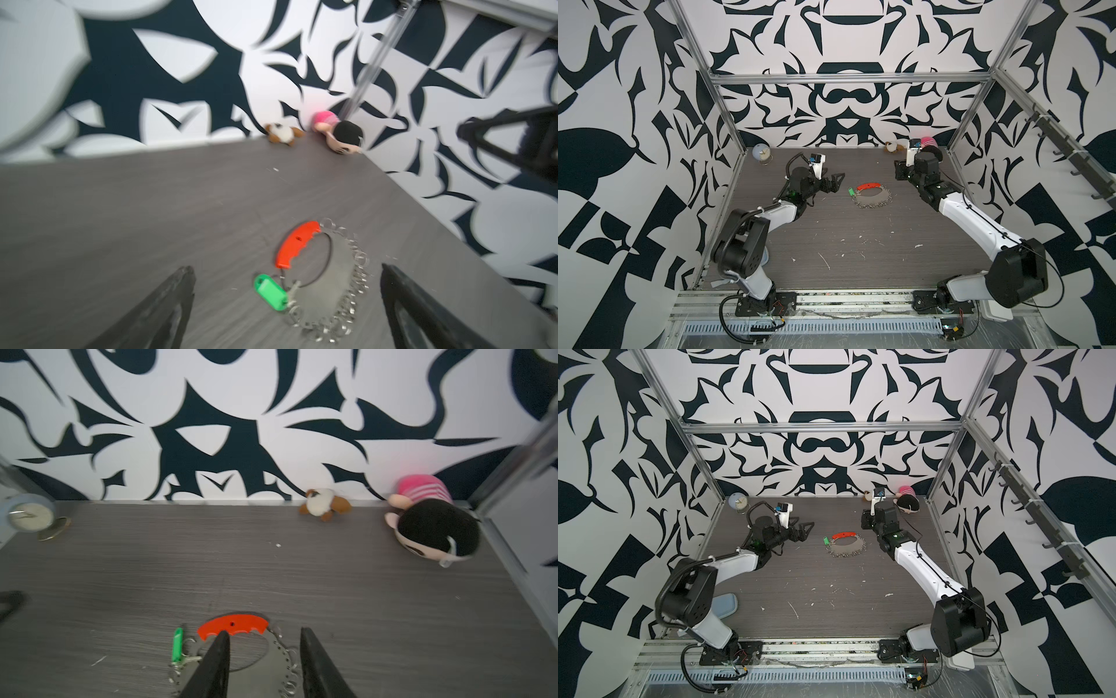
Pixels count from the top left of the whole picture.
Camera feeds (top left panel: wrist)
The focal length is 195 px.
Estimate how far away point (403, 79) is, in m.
0.634
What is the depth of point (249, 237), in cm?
30.9
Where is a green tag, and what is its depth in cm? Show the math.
Location: (270, 291)
Opposite edges: (256, 277), (287, 307)
Apparent size = sqrt((287 - 256)**2 + (307 - 277)**2) = 43 px
Physical size ~ 5.5 cm
Depth = focal length * physical size / apparent size = 195 * 5.5 / 43 = 24.9 cm
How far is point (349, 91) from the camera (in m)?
0.723
